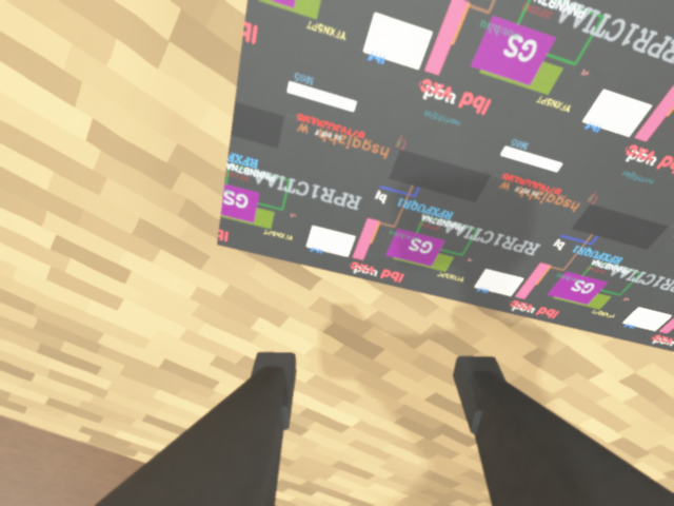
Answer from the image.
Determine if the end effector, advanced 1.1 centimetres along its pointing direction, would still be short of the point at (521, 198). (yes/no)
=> yes
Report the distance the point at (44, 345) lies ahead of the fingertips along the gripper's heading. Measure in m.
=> Close to 0.067 metres.
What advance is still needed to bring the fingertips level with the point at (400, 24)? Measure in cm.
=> Still 2.0 centimetres.
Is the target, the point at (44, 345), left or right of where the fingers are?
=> Left, judging by the image.
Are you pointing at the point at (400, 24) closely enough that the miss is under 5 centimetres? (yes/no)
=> no
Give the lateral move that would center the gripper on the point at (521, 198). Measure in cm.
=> Best guess: 3.9 centimetres to the right.
